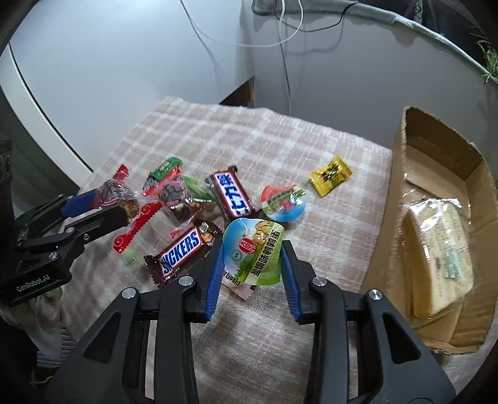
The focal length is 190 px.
With the gripper opened to 2 in, will the yellow candy fit between the fingers? -> Yes
Next, the distance between the yellow candy located at x=329, y=175 and the open cardboard box located at x=401, y=149. (in inches) -> Approx. 3.2 in
Measure how far the blue-green quail egg packet located at x=256, y=252 and the pink checked cloth located at x=249, y=136 are from each other. (in inches) -> Approx. 6.8 in
Depth comparison between the blue-green quail egg packet and the yellow candy: which is farther? -> The yellow candy
What's the camera's distance to the open cardboard box, in inches? -> Approx. 5.2 in
